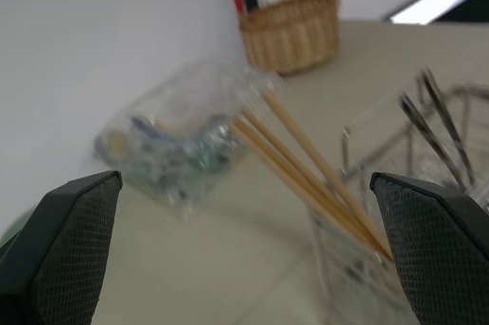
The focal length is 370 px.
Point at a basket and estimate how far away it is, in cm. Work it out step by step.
Location: (289, 36)
Opposite edges: (235, 1), (338, 1)
Apparent size = 338 - 235 = 103 px
Physical size ≈ 20.3 cm
Distance from the camera = focal length · physical size / apparent size = 370 · 20.3 / 103 = 72.9 cm
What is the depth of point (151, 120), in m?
0.631
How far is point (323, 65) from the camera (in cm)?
74.3
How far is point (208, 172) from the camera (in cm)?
53.8
